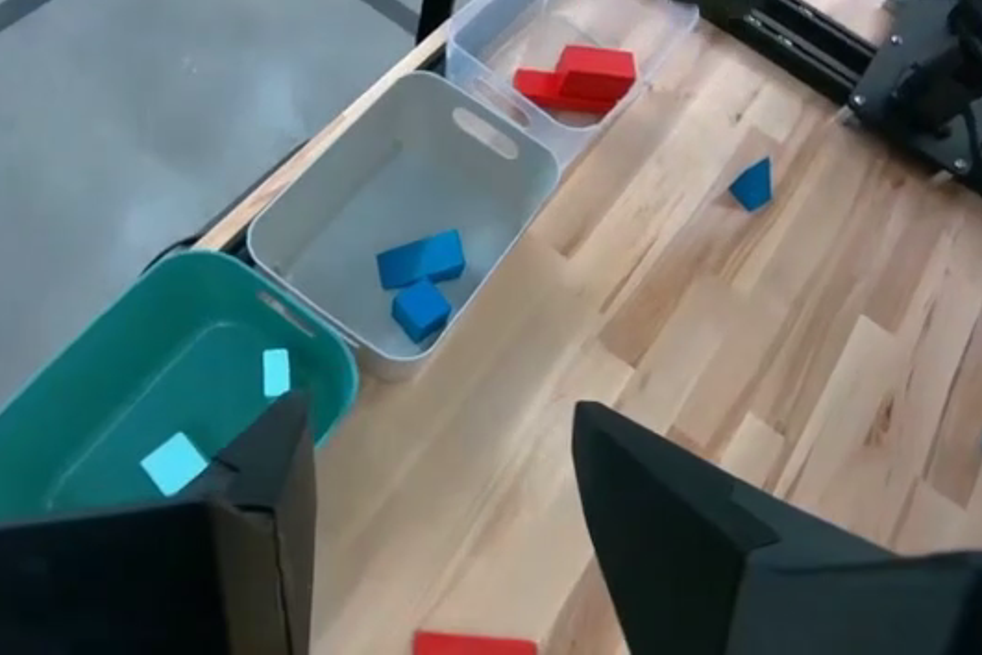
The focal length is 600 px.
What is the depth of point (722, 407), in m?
0.46
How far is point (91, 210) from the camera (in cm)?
136.9
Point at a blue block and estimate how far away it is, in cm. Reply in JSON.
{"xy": [429, 258], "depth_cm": 45.4}
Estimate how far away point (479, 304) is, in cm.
46.5
